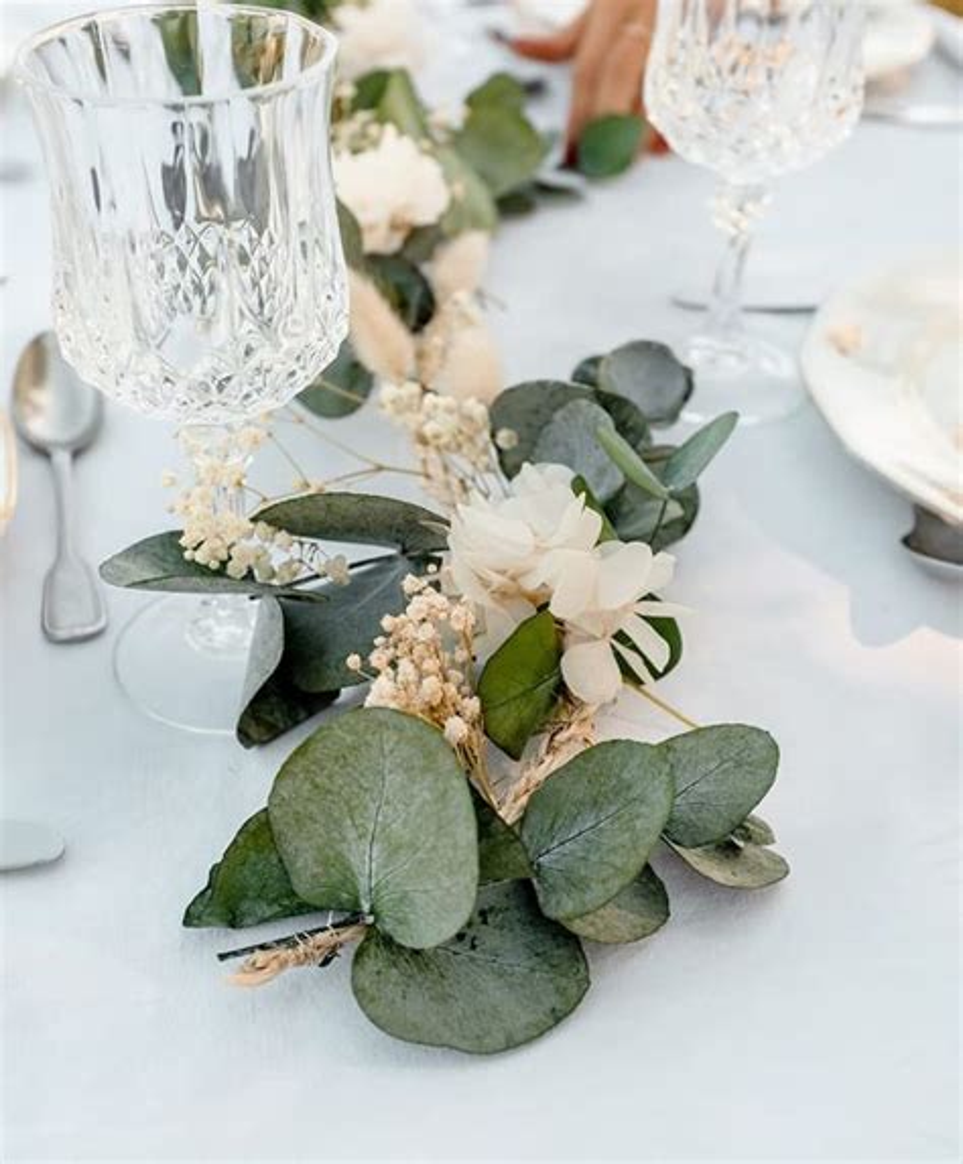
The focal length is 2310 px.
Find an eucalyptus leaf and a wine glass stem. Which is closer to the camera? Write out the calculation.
Eucalyptus leaf: pixel (380, 825), depth ≈ 61.0 cm
Wine glass stem: pixel (226, 502), depth ≈ 73.7 cm
Compare the depths: 61.0 < 73.7
Answer: eucalyptus leaf
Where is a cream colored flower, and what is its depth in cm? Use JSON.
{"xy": [519, 545], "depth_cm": 67.9}
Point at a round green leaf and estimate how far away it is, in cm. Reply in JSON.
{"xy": [476, 978], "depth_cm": 61.2}
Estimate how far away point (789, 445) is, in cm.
89.1
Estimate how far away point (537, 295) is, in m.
1.02
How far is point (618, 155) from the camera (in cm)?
114.3
